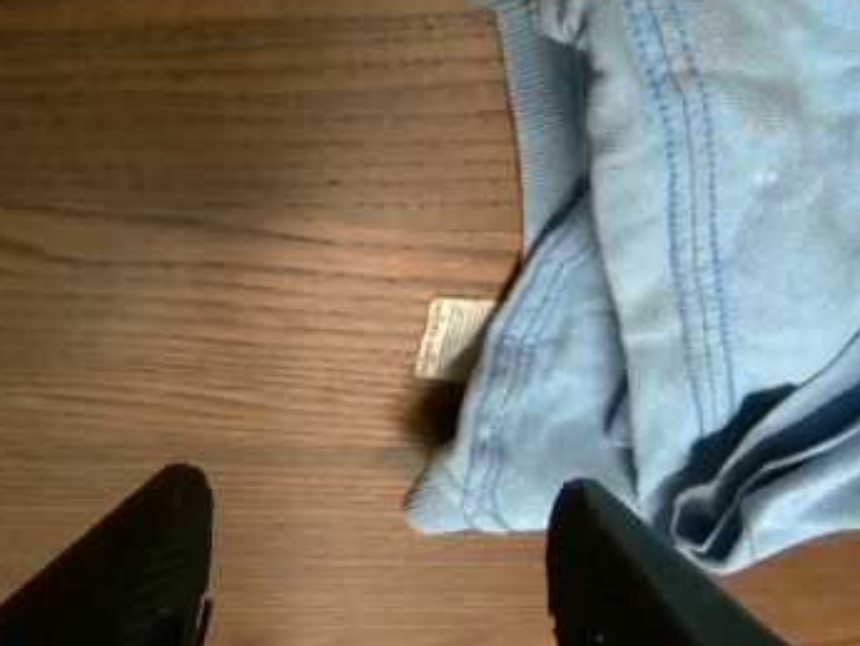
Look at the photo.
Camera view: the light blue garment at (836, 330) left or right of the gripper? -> Right.
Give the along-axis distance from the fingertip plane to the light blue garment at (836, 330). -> 0.109 m.
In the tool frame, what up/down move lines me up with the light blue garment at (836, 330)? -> Down 0.048 m.
